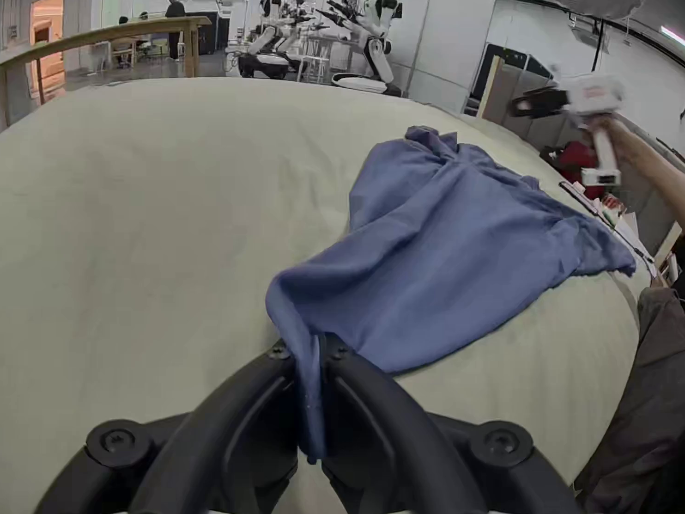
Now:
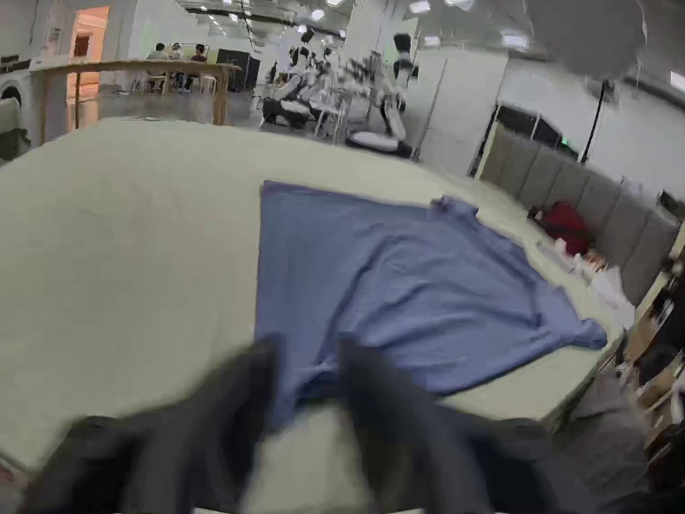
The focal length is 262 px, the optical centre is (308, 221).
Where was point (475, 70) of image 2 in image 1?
[461, 9]
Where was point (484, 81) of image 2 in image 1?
[473, 18]
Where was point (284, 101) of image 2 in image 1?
[260, 55]
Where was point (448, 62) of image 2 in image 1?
[432, 0]
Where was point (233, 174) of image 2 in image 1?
[217, 118]
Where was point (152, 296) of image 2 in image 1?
[112, 310]
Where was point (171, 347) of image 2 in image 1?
[156, 406]
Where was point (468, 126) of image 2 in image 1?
[458, 67]
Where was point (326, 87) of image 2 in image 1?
[303, 37]
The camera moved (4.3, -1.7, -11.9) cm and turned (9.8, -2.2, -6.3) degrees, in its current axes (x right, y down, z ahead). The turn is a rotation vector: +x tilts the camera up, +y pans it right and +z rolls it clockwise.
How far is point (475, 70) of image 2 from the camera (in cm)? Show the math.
Same point in image 1: (461, 9)
Lens distortion: too large to triangulate
Depth by eye: about 240.2 cm
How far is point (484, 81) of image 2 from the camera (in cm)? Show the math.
Same point in image 1: (473, 18)
Lens distortion: too large to triangulate
Depth by eye: about 230.0 cm
